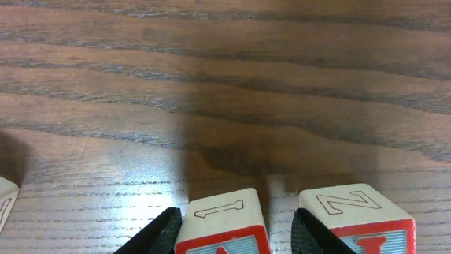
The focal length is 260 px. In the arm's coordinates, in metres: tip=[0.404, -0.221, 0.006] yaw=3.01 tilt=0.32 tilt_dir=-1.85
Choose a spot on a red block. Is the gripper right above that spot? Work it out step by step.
Red block: at (220, 211)
Where the gripper would land: (232, 221)
Gap right in the picture ≈ -0.005 m
Gap up in the picture ≈ 0.005 m
Picture right, in the arm's axes = (cos(yaw), sin(yaw)) = (cos(3.01), sin(3.01)) = (-0.991, 0.131)
Picture up, in the arm's axes = (-sin(yaw), cos(yaw)) = (-0.131, -0.991)
Move = gap right × picture right + gap up × picture up = -0.005 × (-0.991, 0.131) + 0.005 × (-0.131, -0.991) = (0.004, -0.006) m
Target = tip + move = (0.404, -0.221) + (0.004, -0.006) = (0.408, -0.227) m
Distance to move = √(0.004² + (-0.006)²) = 0.007 m
Lined up (within 0.02 m)? 0.007 < 0.02, so yes
